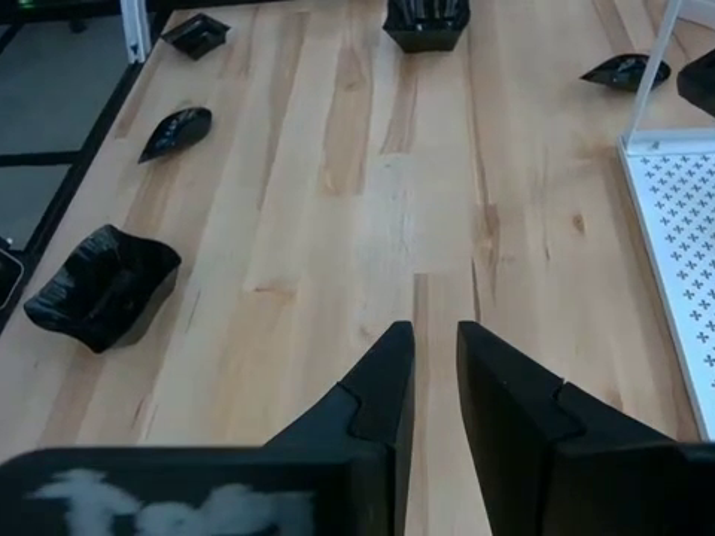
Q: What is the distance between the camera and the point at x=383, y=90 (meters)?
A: 0.490 m
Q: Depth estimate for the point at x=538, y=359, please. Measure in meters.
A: 0.306 m
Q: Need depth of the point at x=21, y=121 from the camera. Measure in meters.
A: 2.162 m
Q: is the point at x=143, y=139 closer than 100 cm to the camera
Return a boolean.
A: True
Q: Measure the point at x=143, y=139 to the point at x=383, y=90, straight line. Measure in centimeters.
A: 24.6 cm
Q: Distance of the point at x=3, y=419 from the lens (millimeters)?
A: 351 mm
